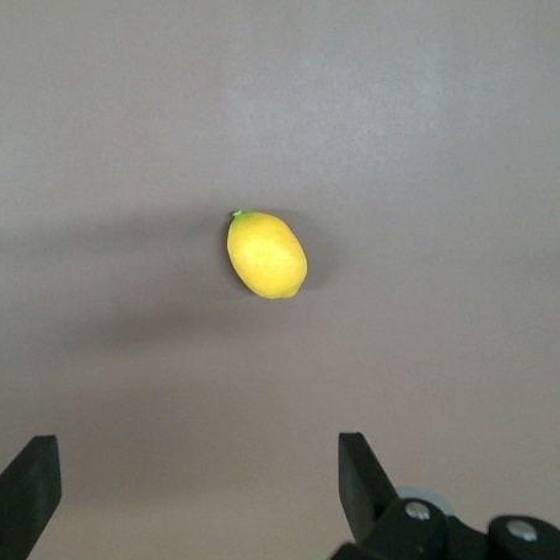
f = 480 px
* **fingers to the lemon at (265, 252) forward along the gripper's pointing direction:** 10.2 in
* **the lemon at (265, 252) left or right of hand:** right
